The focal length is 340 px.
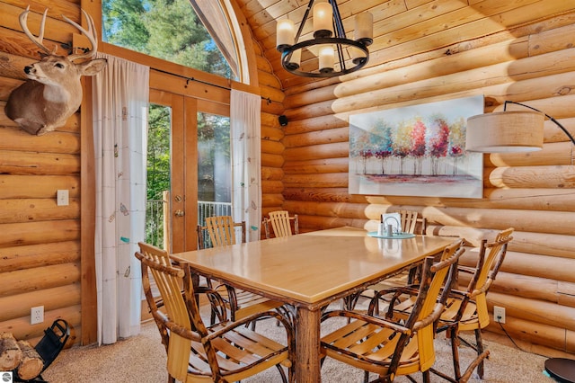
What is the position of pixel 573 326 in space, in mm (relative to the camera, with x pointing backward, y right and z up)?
(-2676, 2259, -1068)

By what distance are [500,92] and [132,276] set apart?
3.76m

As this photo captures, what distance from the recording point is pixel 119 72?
121 inches

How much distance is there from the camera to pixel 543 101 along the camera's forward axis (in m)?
2.87

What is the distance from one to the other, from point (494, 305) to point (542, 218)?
0.87 m

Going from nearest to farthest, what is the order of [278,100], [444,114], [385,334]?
[385,334] < [444,114] < [278,100]

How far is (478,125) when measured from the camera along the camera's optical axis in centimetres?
231

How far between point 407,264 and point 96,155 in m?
2.66

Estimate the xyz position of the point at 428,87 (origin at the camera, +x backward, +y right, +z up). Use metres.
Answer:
(-3.55, 1.47, 1.09)

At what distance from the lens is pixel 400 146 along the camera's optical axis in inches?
147

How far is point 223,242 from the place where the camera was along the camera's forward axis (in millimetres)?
3133

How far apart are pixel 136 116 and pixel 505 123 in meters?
3.00

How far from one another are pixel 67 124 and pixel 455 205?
3644 mm

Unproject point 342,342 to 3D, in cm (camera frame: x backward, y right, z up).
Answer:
(-183, 30, -82)

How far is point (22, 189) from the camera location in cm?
266

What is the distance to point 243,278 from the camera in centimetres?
176

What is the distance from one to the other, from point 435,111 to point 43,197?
3.67 m

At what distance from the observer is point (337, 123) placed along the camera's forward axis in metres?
4.39

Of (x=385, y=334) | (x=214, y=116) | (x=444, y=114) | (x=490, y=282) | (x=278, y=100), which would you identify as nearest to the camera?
(x=385, y=334)

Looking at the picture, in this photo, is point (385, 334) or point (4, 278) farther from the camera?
point (4, 278)

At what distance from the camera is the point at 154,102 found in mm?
3508

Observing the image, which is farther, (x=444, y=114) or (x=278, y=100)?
(x=278, y=100)

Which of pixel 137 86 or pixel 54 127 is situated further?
pixel 137 86
